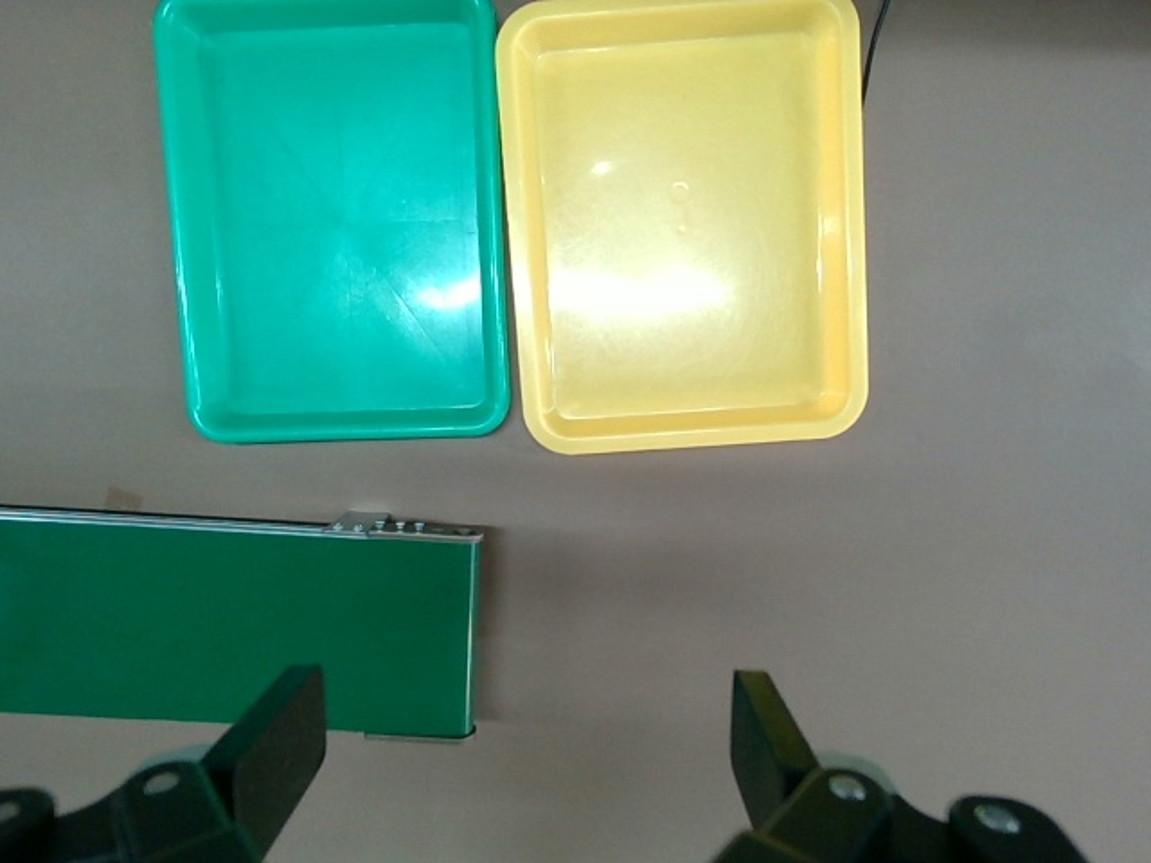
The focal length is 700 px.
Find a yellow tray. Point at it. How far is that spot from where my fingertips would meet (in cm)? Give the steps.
Where the fingertips would meet: pixel (534, 687), depth ≈ 16.4 cm
Yellow tray: pixel (686, 135), depth ≈ 53.8 cm
Ahead = object depth - fingertip depth = 53.8 - 16.4 = 37.4 cm
Right of the fingertips ≈ 9.3 cm
Down from the fingertips ≈ -29.2 cm
Straight-line distance = √(ahead² + right² + down²) = √(37.4² + 9.3² + (-29.2)²) = 48.4 cm
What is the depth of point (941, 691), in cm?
58.7
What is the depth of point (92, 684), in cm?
51.4
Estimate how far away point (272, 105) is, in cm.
53.8
